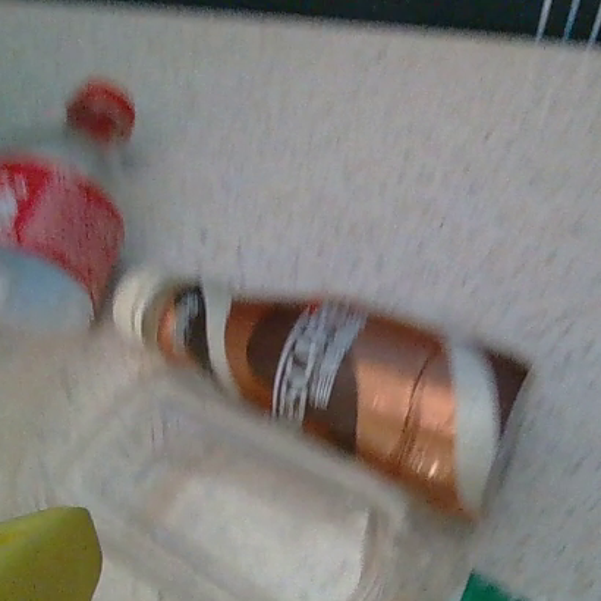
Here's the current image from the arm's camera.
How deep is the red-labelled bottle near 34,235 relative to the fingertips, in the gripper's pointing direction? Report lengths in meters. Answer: About 0.136 m
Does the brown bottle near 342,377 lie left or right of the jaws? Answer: Left
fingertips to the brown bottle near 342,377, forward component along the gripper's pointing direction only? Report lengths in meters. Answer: About 0.083 m
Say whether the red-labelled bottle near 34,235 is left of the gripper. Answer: Yes
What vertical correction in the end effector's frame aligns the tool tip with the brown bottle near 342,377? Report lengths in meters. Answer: Down 0.021 m
